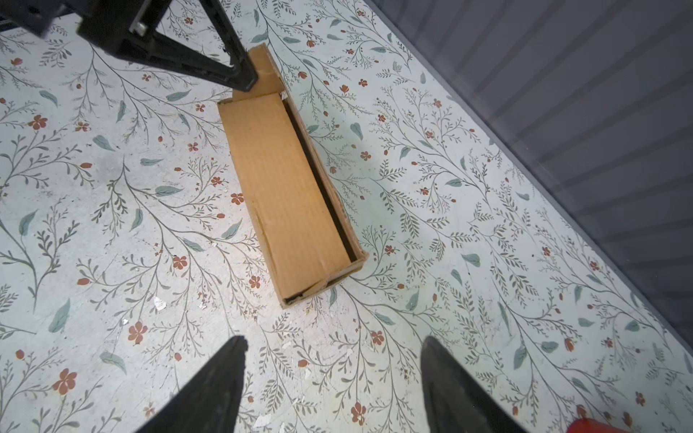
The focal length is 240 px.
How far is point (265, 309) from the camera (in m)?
0.287
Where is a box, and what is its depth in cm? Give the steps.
Position in the image: (314, 253)
Opposite edges: (242, 191), (318, 155)
Size in the image = sqrt((318 - 242)^2 + (191 - 155)^2) = 84 px
True size ≈ 6.0 cm
Distance = focal length * true size / size in the image = 240 * 6.0 / 84 = 17.1 cm
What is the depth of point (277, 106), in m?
0.196
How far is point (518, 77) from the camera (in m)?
0.419
